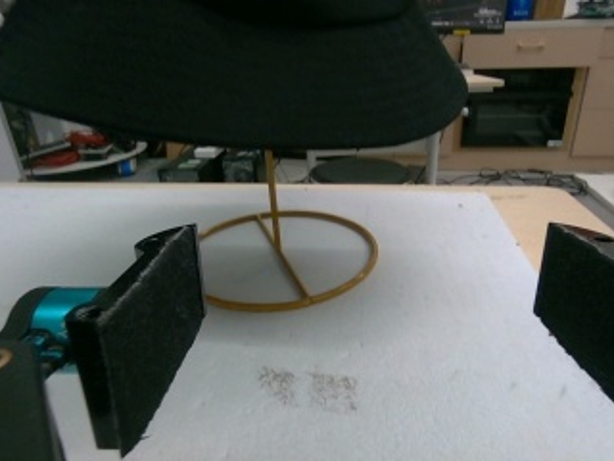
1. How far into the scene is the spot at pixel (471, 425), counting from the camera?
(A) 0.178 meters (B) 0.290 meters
A
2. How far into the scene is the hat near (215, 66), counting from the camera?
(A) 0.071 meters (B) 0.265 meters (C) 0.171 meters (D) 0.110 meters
C
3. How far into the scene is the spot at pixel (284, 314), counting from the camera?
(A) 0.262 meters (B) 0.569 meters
A
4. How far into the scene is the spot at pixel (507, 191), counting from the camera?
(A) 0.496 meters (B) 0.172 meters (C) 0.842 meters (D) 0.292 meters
A
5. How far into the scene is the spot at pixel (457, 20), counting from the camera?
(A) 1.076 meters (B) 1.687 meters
B
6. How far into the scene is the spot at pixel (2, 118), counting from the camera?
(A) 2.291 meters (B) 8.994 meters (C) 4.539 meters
A
